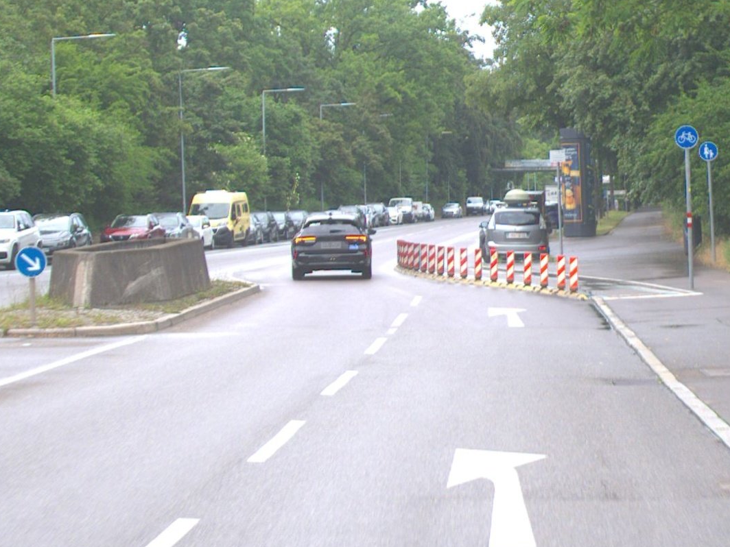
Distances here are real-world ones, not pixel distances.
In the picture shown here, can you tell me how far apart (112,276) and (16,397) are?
14.2m

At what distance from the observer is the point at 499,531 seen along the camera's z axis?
12.1 m

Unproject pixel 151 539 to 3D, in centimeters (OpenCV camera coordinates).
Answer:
(-105, 130, 1167)

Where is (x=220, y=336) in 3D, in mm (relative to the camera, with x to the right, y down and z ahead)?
(-1902, 821, 31051)

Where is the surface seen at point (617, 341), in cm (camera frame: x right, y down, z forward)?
(322, 87, 2992)

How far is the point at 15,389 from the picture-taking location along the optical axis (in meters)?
21.9

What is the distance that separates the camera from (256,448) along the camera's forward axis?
16.4 meters

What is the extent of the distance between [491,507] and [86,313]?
792 inches

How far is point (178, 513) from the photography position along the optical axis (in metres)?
12.7

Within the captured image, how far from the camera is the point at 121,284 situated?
116 feet

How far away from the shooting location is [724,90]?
53.6 m

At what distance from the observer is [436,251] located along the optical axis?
54069 millimetres

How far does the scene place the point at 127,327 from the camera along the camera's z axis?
1235 inches

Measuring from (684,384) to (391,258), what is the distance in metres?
28.2

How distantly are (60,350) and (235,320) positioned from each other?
7.08 meters

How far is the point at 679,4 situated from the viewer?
27.9 m
